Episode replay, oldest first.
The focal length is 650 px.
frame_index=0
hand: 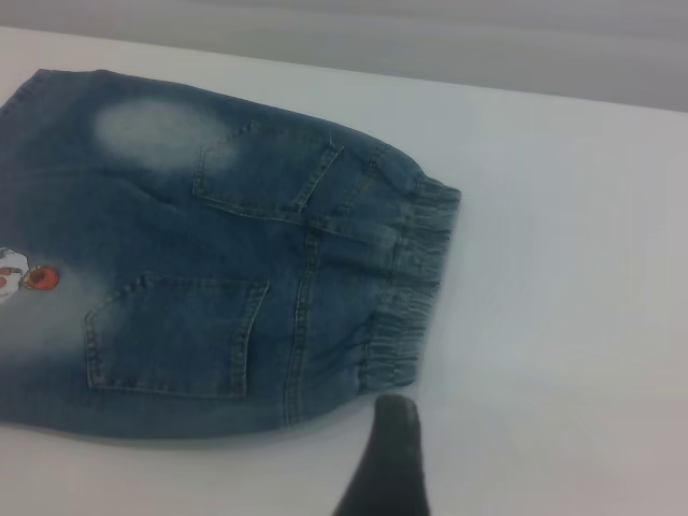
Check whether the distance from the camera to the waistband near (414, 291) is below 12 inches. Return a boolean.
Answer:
false
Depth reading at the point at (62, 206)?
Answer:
22.4 inches
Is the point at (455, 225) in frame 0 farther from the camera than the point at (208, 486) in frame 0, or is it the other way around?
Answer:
the point at (455, 225) in frame 0
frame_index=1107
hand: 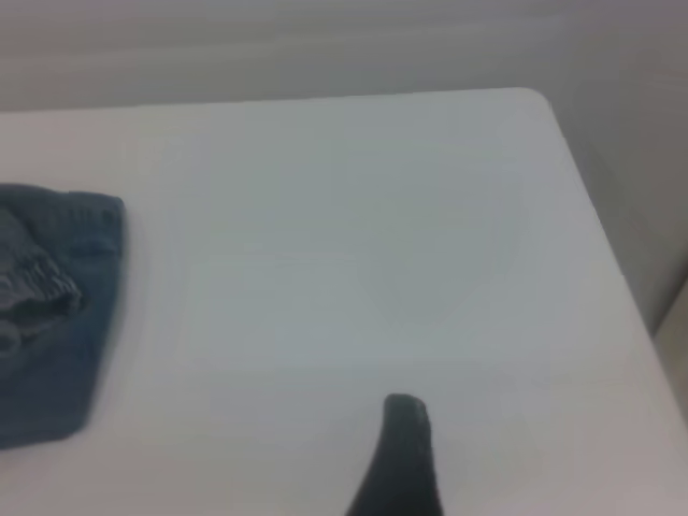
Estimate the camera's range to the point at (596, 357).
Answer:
20.4 inches
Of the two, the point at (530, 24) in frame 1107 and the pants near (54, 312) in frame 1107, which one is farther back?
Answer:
the point at (530, 24) in frame 1107
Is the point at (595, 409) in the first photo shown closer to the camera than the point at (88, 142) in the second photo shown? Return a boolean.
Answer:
true
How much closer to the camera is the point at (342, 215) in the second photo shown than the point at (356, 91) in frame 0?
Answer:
4.6 inches
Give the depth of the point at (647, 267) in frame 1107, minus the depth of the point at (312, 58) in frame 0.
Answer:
10.0 inches
